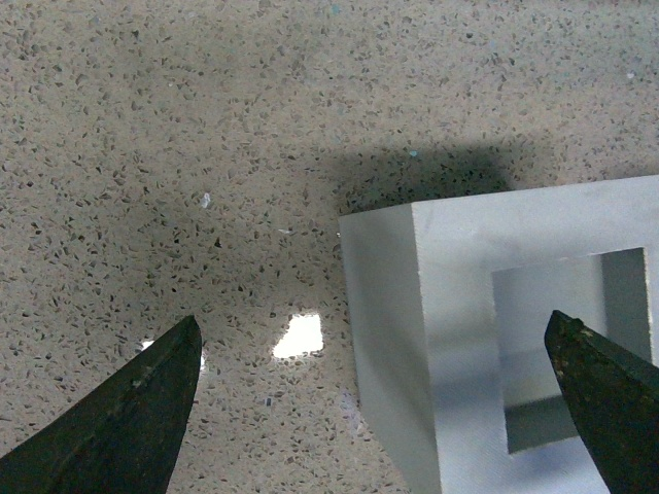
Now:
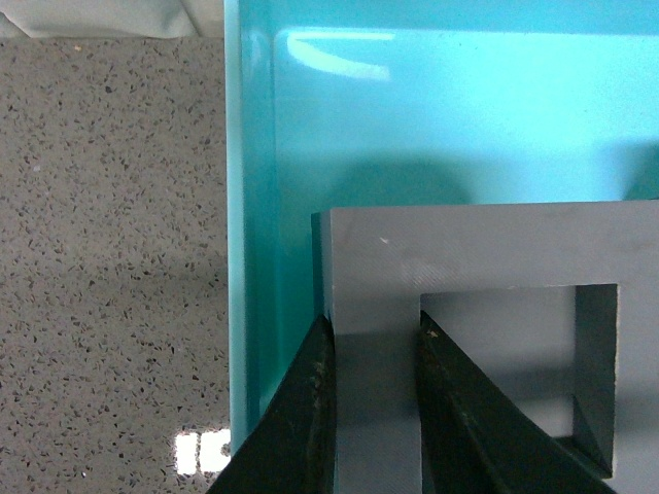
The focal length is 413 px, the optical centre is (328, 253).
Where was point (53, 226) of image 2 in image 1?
out of view
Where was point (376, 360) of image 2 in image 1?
moved
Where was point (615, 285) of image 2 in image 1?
moved
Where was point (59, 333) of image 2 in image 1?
out of view
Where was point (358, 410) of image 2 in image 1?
moved
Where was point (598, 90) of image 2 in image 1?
out of view
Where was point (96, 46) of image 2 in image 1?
out of view
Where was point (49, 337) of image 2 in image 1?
out of view
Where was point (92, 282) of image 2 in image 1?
out of view
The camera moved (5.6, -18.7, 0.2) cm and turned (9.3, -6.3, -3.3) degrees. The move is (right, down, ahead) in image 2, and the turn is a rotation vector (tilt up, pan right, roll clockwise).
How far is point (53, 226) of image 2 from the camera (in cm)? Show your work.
Match in image 1: out of view, so can't triangulate
Estimated depth ≈ 19.1 cm
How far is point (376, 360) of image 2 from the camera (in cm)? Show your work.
Match in image 1: it moved, so can't triangulate
Estimated depth ≈ 9.1 cm
